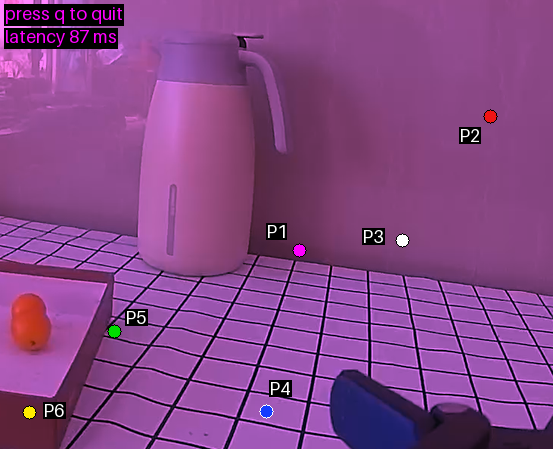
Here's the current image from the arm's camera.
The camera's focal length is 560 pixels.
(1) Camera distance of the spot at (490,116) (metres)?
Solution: 0.684 m
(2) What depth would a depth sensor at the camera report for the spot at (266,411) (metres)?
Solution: 0.398 m
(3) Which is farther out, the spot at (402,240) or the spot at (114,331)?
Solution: the spot at (402,240)
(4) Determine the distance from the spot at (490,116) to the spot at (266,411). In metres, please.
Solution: 0.488 m
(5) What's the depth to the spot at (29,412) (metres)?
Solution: 0.293 m
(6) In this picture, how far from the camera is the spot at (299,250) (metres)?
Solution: 0.759 m
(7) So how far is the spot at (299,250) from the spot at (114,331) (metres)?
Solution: 0.328 m
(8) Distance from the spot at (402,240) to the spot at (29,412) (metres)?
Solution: 0.547 m
